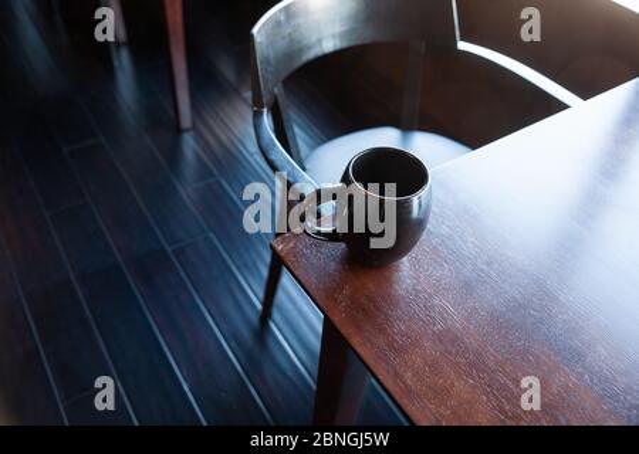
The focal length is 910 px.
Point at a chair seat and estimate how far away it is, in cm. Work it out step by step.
Position in the image: (379, 136)
Edge pixels: (304, 161), (469, 148)
Span in pixels = √((469 - 304)² + (161 - 148)²) = 166 px
Actual span ≈ 38.0 cm
Distance from the camera = focal length · actual span / span in pixels = 910 · 38.0 / 166 = 208.3 cm
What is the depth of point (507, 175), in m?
1.596
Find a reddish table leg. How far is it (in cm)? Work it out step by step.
Position in the image: (338, 380)
Edge pixels: (327, 318), (340, 423)
Span in pixels = √((340 - 327)² + (423 - 318)²) = 106 px
Actual span ≈ 19.2 cm
Distance from the camera = focal length · actual span / span in pixels = 910 · 19.2 / 106 = 164.8 cm
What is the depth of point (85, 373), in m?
2.267
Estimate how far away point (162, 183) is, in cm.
282.0
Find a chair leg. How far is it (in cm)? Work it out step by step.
Position in the image: (270, 287)
Edge pixels: (263, 322), (276, 256)
Span in pixels = √((276 - 263)² + (322 - 256)²) = 67 px
Actual span ≈ 16.8 cm
Distance from the camera = focal length · actual span / span in pixels = 910 · 16.8 / 67 = 228.2 cm
